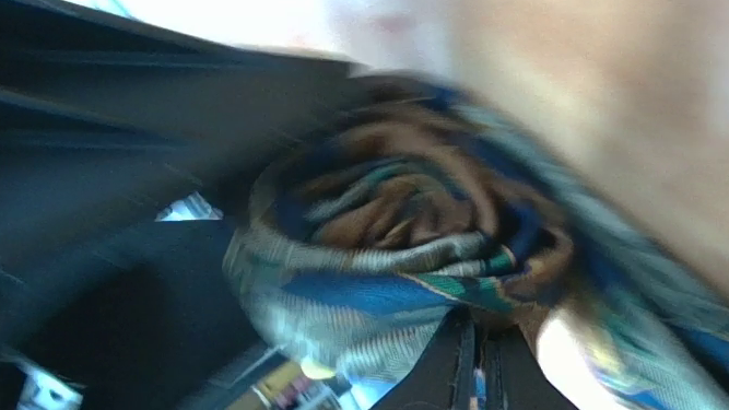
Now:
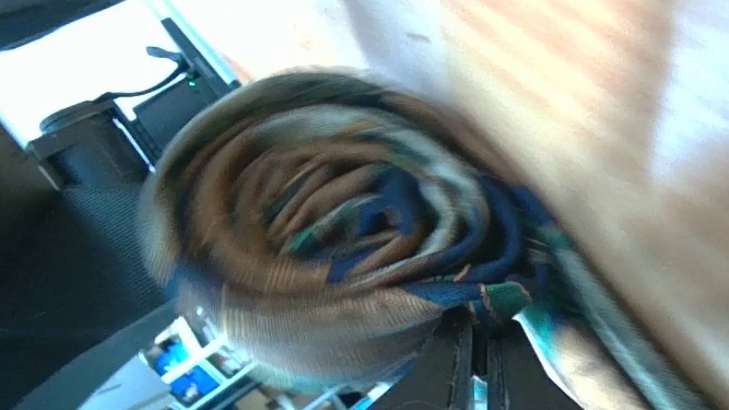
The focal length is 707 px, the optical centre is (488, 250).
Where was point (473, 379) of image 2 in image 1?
on the gripper
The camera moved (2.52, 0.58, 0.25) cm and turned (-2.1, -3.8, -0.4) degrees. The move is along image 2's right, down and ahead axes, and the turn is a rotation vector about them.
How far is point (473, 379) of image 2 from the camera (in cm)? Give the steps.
In image 1: it moves with the camera, so can't triangulate
Depth by eye ≈ 10.8 cm
